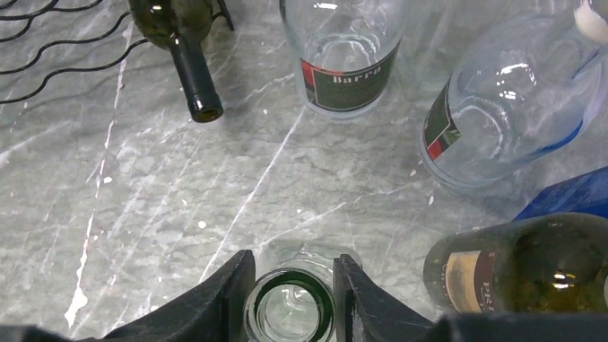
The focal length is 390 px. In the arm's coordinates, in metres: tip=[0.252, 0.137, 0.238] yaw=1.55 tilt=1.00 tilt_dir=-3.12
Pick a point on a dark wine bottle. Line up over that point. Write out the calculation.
Dark wine bottle: at (172, 21)
Spot straight below the gripper: (295, 262)
Error right in the image: about -0.130 m
Error up in the image: about 0.216 m
Image right, in the arm's axes = (cos(yaw), sin(yaw)) = (cos(1.55), sin(1.55)) = (0.021, 1.000)
Image up, in the arm's axes = (-sin(yaw), cos(yaw)) = (-1.000, 0.021)
Move = error right * image right + error up * image up = -0.130 * (0.021, 1.000) + 0.216 * (-1.000, 0.021) = (-0.219, -0.125) m
New position = tip + move = (0.252, 0.137) + (-0.219, -0.125) = (0.033, 0.012) m
Distance to move = sqrt((-0.219)^2 + (-0.125)^2) = 0.252 m
Lined up already (within 0.02 m)? 0.252 >= 0.02, so no
